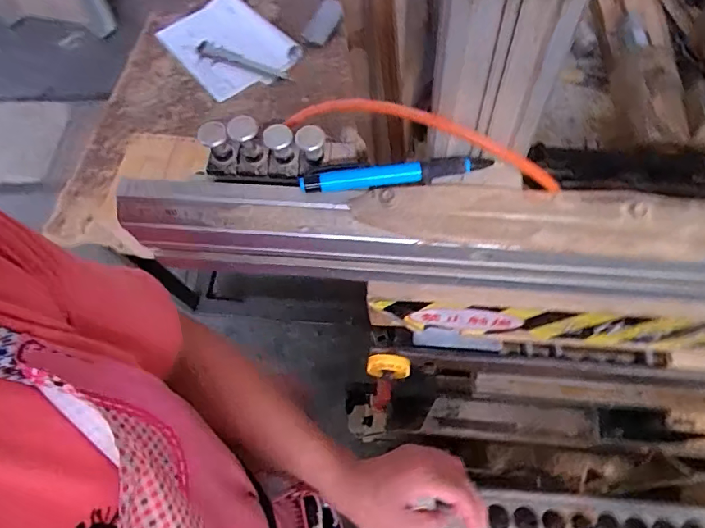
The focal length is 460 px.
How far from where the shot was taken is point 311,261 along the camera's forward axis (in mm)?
347

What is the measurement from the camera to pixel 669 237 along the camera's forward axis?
269 millimetres

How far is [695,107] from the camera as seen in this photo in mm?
535

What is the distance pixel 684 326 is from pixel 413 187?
282 millimetres

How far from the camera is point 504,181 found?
0.299m

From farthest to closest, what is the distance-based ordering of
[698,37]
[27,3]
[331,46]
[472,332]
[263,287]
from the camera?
[27,3], [263,287], [331,46], [698,37], [472,332]

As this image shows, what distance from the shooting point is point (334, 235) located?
0.995 feet

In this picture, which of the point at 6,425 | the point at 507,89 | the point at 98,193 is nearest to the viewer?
the point at 6,425

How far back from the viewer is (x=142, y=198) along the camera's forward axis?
30.9cm

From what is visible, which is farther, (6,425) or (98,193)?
(98,193)

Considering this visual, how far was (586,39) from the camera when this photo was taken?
78.3 cm

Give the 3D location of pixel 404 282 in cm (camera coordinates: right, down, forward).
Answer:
(4.2, 1.5, 36.6)

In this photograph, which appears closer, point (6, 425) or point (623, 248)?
point (6, 425)

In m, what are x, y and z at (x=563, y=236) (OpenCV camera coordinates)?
(0.132, -0.017, 0.279)

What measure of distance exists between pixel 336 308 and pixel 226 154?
1042 millimetres

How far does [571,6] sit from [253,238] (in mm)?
224

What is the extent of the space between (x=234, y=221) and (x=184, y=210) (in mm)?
34

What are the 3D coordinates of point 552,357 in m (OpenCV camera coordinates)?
(0.219, 0.102, 0.487)

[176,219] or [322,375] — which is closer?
[176,219]

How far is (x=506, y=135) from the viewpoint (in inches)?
11.14

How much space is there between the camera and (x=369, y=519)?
0.401 m

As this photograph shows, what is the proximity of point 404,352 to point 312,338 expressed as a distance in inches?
35.09

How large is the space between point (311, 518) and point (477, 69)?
43.7 cm
